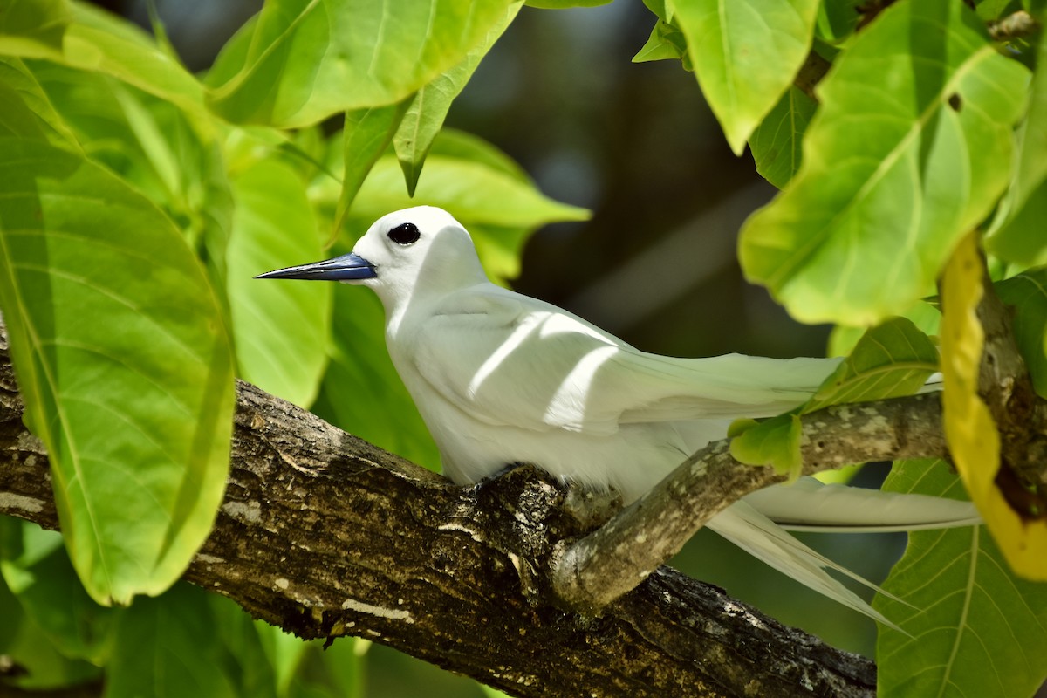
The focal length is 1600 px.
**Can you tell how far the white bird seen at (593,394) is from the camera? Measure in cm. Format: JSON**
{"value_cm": 58.7}

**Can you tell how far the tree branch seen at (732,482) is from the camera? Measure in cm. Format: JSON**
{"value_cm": 47.7}

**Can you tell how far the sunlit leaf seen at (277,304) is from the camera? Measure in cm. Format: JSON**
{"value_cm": 68.1}

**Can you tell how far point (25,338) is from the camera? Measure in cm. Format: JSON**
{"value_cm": 40.4}

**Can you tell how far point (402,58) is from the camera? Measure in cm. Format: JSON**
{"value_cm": 39.5}

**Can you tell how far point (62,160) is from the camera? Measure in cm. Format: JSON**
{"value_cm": 41.5}

